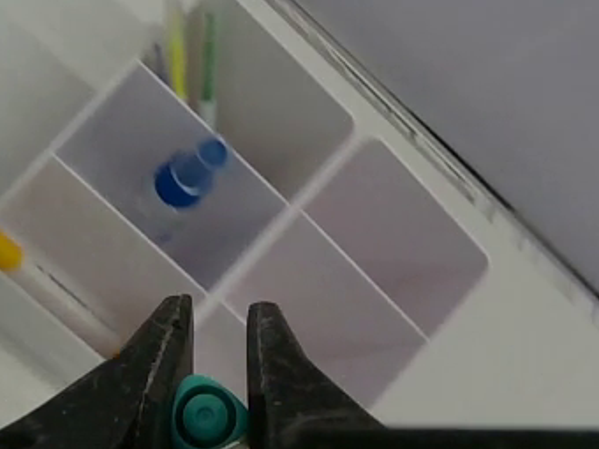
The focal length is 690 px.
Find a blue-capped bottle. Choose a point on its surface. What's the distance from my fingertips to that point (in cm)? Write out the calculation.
Where the fingertips would meet: at (222, 316), depth ≈ 14.9 cm
Blue-capped bottle: at (173, 192), depth ≈ 30.1 cm
Ahead = object depth - fingertip depth = 30.1 - 14.9 = 15.2 cm
Right of the fingertips ≈ -2.7 cm
Down from the fingertips ≈ -3.7 cm
Total distance = √(ahead² + right² + down²) = √(15.2² + (-2.7)² + (-3.7)²) = 15.9 cm
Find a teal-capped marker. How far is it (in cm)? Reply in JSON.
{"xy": [208, 416], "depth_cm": 10.7}
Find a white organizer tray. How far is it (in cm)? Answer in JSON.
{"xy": [391, 250], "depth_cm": 37.1}
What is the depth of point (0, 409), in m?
0.339
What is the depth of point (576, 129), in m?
0.520
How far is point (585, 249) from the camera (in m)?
0.601
